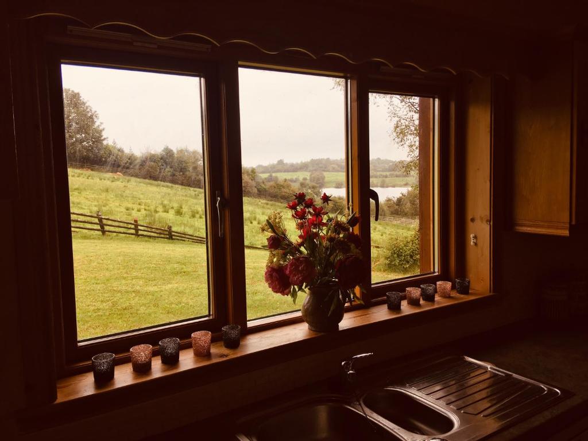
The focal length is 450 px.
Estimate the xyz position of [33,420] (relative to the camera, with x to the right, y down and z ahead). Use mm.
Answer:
(-702, 537, 1224)

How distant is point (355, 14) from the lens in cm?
166

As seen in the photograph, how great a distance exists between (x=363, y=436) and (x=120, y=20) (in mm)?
1481

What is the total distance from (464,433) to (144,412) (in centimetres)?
98

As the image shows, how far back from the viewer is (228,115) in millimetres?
1661

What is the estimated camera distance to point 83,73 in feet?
4.85

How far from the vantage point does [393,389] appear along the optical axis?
173 cm

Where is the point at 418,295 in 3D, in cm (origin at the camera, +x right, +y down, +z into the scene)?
(58, 35, 211)

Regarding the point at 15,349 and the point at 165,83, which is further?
the point at 165,83

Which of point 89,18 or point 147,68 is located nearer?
point 89,18

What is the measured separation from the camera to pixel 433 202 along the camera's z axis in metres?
2.42

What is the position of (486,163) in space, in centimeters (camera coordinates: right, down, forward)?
(96, -28, 226)

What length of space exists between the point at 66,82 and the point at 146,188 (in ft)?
1.37

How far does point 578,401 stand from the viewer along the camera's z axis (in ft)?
5.24

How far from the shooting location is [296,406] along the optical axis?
1.58 m

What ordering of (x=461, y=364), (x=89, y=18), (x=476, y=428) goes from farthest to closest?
1. (x=461, y=364)
2. (x=476, y=428)
3. (x=89, y=18)

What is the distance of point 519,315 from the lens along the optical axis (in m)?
2.42

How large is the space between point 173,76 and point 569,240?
2.32 meters

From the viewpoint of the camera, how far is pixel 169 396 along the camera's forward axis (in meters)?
1.42

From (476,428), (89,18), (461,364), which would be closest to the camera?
(89,18)

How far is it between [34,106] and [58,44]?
29 centimetres

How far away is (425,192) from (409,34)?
88 cm

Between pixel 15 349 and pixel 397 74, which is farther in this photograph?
pixel 397 74
